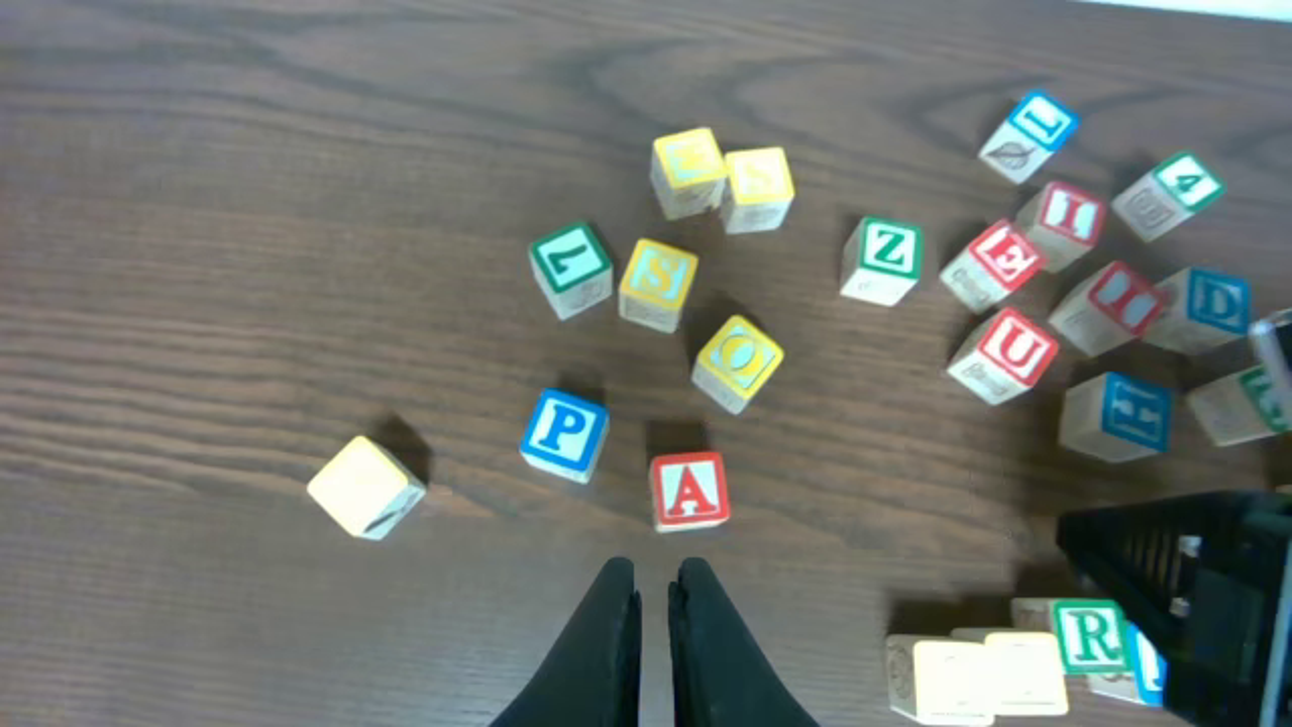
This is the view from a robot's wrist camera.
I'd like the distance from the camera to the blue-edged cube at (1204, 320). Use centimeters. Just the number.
31.1
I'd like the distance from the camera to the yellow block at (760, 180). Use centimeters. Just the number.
32.3
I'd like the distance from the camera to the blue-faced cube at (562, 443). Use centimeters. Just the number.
27.7
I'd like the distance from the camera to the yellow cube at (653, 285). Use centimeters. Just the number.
30.2
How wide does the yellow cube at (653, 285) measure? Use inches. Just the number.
1.2
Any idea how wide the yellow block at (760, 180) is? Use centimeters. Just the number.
3.0
